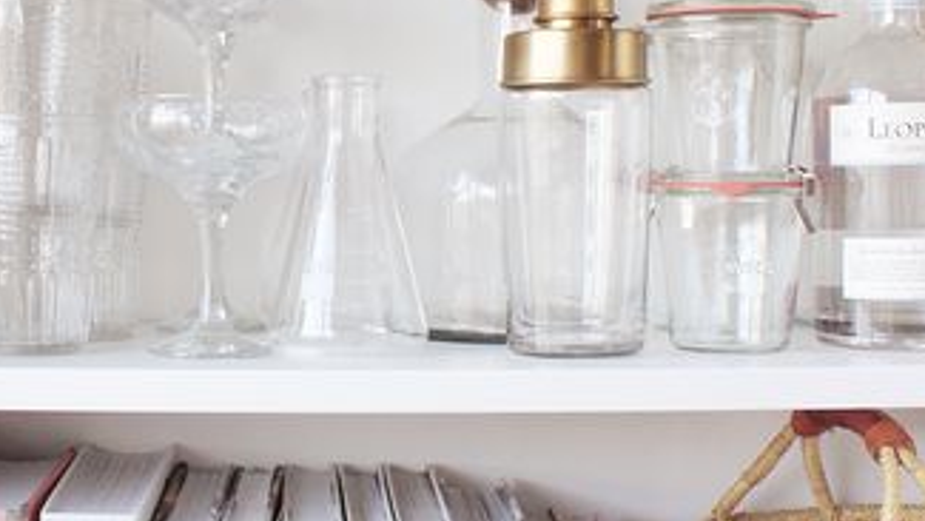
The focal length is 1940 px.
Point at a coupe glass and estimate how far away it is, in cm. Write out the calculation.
Position in the image: (212, 192)
Opposite edges: (200, 101), (212, 357)
Span in pixels = √((212 − 200)² + (357 − 101)²) = 256 px
True span ≈ 13.4 cm
Distance = focal length × true span ÷ span in pixels = 1940 × 13.4 ÷ 256 = 101.5 cm
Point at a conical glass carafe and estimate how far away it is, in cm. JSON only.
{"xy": [462, 200], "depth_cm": 109.7}
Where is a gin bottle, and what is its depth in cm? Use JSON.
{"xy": [900, 169], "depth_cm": 102.4}
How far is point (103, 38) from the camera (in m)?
1.05
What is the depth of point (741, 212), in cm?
103.0
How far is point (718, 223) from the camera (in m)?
1.03
